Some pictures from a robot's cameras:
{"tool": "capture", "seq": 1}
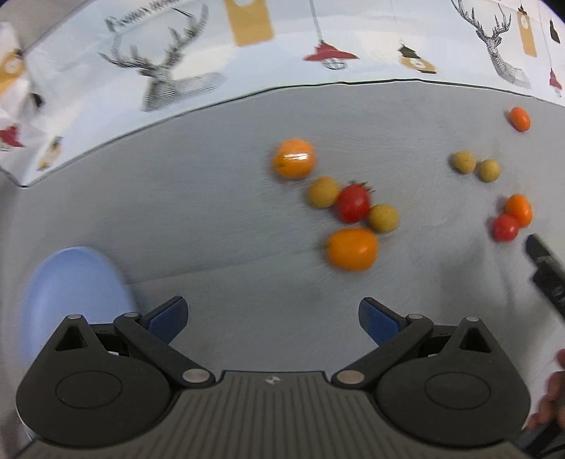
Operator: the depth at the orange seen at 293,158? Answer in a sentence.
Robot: Its depth is about 223 millimeters.
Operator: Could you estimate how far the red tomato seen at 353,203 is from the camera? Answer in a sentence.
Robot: The depth is 209 millimeters.
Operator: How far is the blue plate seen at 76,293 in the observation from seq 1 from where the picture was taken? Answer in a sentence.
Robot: The blue plate seen at 76,293 in the observation from seq 1 sits about 222 millimeters away.
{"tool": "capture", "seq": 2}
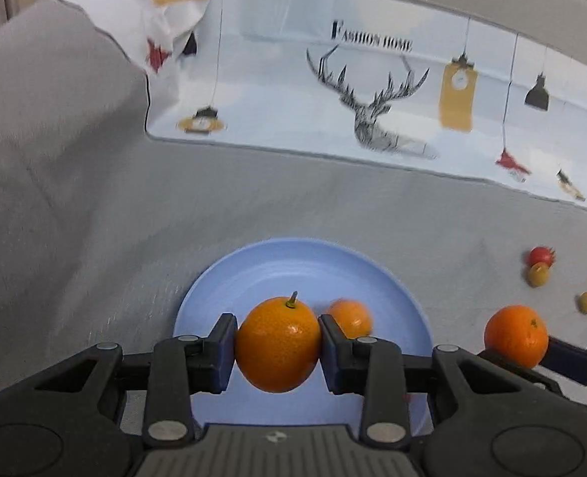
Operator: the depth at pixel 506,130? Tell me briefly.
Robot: 546 millimeters, roughly.
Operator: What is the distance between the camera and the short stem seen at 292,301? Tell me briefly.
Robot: Roughly 133 millimeters.
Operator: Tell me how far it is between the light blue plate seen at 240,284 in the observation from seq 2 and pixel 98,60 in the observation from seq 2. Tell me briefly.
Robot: roughly 252 millimeters
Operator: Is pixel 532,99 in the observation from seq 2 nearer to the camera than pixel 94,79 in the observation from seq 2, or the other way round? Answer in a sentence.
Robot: That would be pixel 94,79 in the observation from seq 2.
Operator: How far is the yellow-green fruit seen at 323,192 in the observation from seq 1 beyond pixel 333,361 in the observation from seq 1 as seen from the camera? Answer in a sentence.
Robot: The gap is 32 millimeters.
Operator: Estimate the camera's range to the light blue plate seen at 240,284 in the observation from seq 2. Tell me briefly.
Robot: Close to 295 millimeters.
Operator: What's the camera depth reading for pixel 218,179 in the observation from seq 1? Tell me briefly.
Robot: Maybe 255 millimeters.
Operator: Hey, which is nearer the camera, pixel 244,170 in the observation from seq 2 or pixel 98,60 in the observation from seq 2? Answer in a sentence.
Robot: That's pixel 98,60 in the observation from seq 2.
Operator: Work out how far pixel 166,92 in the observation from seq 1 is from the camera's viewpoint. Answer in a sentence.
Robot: It's roughly 314 millimeters from the lens.
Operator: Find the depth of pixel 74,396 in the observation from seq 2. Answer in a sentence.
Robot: It's 64 millimeters away.
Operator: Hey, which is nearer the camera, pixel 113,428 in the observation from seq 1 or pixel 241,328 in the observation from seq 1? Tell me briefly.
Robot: Closer: pixel 113,428 in the observation from seq 1
